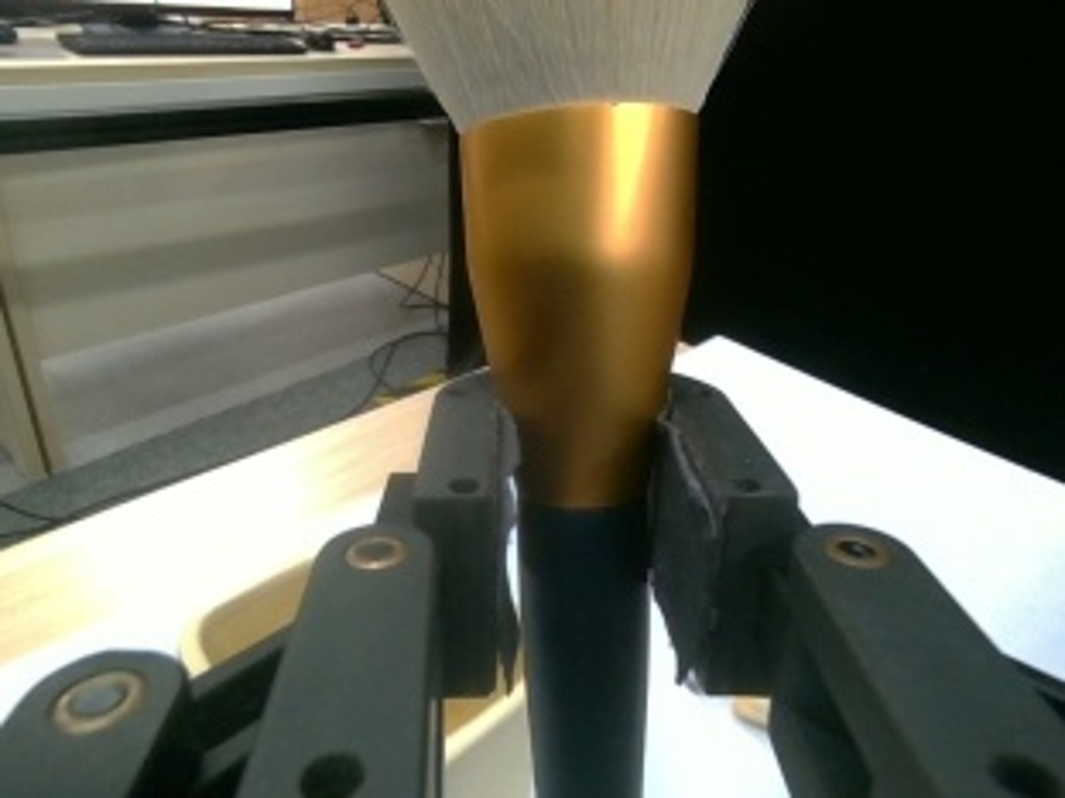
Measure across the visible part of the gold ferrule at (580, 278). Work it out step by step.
Actual size ≈ 4.1 cm
Endpoints: (580, 107), (580, 505)
Size in pixels = 505 − 107 = 398 px
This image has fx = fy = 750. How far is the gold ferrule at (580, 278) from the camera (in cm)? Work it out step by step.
Distance = focal length × actual size ÷ size in pixels = 750 × 4.1 ÷ 398 = 7.7 cm
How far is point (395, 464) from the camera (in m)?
0.48
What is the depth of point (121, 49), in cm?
127.7
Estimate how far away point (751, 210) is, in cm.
119.9
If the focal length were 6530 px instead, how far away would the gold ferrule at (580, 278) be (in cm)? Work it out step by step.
Distance = focal length × actual size ÷ size in pixels = 6530 × 4.1 ÷ 398 = 67.3 cm
